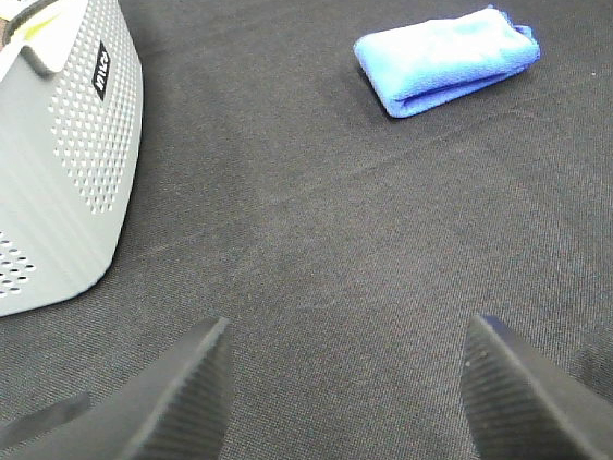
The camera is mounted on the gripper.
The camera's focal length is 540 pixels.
[request] How far am I from the basket at [65, 161], measured at the fingertips?
a: 16.1 cm b: 32.9 cm c: 67.0 cm
[reply] b
